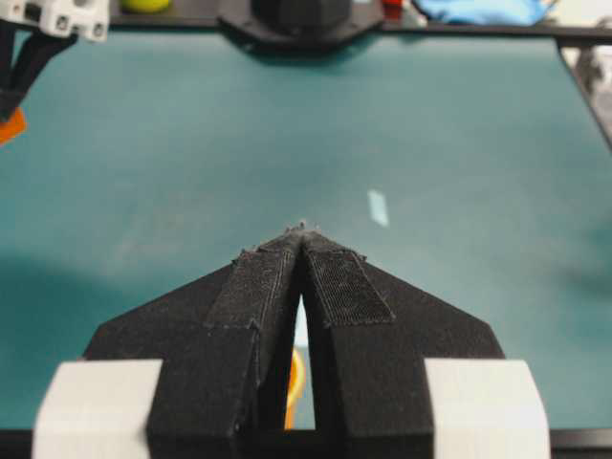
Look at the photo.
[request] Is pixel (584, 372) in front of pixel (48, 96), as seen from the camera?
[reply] yes
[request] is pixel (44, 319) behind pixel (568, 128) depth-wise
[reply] no
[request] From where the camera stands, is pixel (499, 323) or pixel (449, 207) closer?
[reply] pixel (499, 323)
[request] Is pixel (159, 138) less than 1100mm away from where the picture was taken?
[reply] yes
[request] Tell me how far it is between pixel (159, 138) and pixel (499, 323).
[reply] about 334mm
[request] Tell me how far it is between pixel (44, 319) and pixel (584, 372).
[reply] about 353mm
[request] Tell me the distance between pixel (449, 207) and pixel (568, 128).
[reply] about 182mm
